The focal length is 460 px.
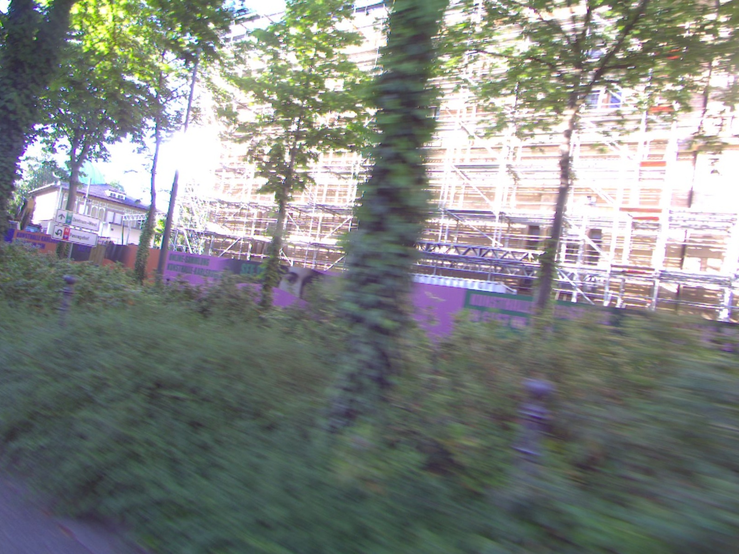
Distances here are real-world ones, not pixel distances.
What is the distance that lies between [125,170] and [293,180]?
5.90 meters

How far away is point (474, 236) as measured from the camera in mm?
22397

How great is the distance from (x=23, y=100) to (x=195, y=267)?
8.95m

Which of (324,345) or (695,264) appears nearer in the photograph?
(324,345)

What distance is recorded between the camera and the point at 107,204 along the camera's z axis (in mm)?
70797

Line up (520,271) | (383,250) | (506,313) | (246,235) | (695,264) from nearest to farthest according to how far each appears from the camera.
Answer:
(383,250), (506,313), (695,264), (520,271), (246,235)

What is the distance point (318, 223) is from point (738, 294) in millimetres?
20439

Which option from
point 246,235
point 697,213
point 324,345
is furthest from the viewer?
point 246,235

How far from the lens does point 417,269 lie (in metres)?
2.83

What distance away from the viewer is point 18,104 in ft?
19.9

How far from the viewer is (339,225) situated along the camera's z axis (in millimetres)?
26778

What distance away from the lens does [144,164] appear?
48.6 ft

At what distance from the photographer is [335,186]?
27.4 meters

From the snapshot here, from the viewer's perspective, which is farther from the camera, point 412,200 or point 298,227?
point 298,227

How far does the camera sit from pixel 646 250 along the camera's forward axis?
18506 millimetres

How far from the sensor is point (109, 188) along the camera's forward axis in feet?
248

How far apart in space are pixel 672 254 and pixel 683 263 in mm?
551

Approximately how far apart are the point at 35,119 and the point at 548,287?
8.05 metres

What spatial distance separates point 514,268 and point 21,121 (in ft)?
61.9

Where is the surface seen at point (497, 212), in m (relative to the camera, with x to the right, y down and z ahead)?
(5.50, -2.67, 19.52)

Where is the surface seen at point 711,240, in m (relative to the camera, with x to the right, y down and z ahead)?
(12.95, -1.33, 16.89)

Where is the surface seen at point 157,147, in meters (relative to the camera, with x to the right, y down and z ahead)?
(-6.72, -3.96, 14.84)

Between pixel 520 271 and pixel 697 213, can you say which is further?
pixel 520 271
